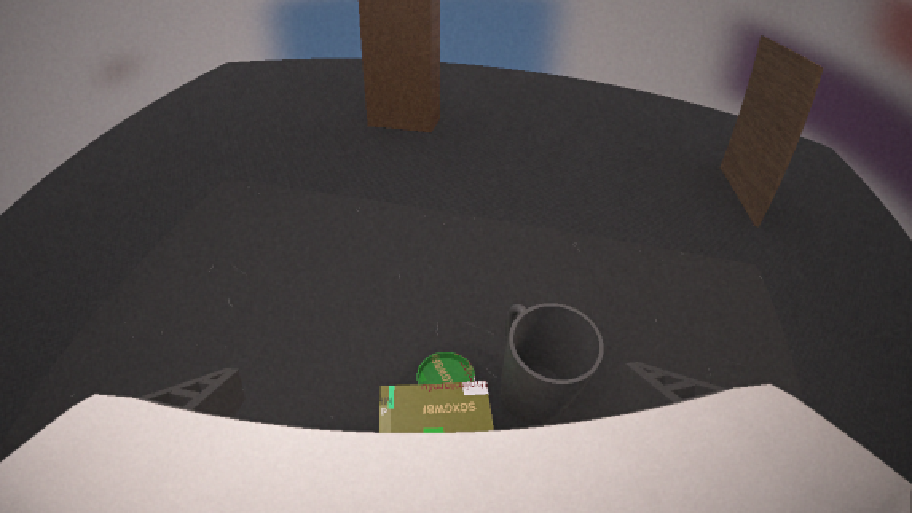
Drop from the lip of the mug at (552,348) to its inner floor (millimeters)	106
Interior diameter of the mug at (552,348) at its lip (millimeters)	86
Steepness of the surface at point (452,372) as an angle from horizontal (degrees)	0
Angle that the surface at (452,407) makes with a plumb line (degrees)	90
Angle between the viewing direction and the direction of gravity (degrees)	47
